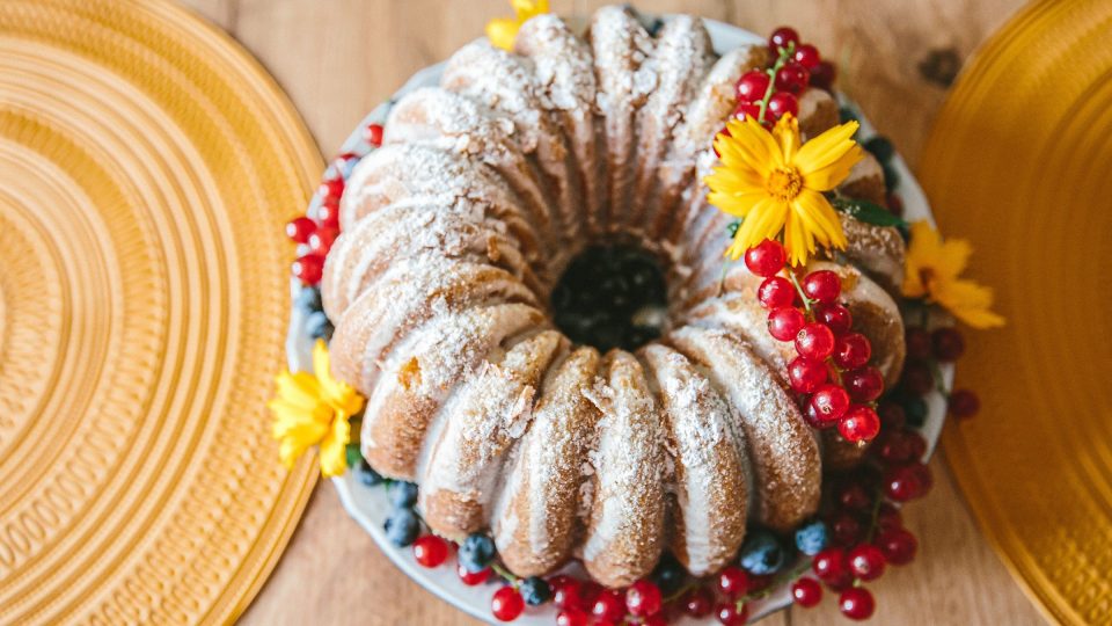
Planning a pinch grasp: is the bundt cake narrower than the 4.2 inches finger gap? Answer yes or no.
no
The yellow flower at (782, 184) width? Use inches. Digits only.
2.0
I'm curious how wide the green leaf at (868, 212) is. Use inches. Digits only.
0.3
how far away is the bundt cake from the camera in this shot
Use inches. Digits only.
23.2
